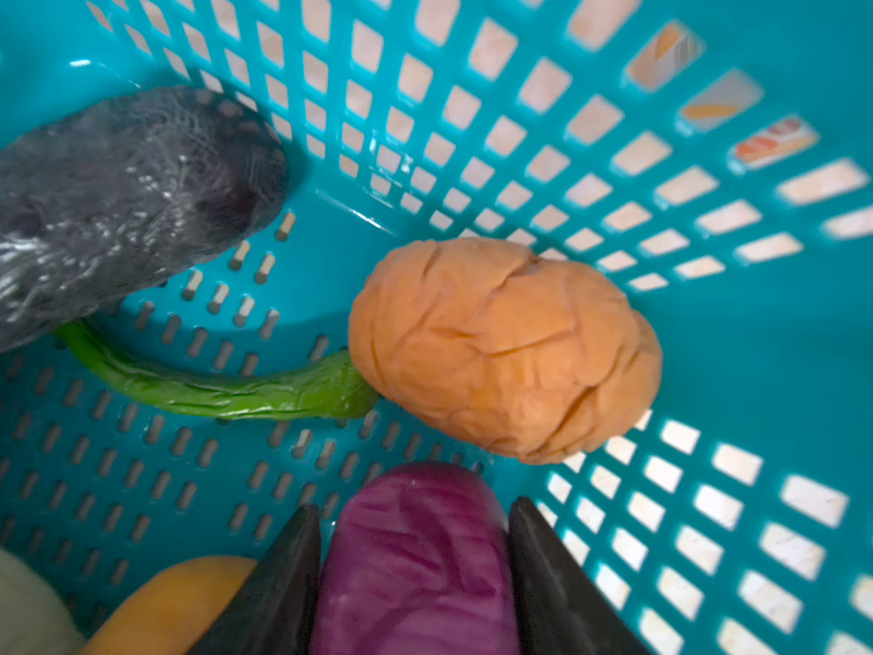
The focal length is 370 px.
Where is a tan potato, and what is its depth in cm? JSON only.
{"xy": [507, 345], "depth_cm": 7.8}
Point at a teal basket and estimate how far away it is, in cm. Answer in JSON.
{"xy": [755, 364], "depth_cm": 8.7}
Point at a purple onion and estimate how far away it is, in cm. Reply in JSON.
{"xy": [417, 579], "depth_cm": 6.9}
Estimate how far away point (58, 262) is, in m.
0.08
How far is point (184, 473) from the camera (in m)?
0.12
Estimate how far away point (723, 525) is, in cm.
8.7
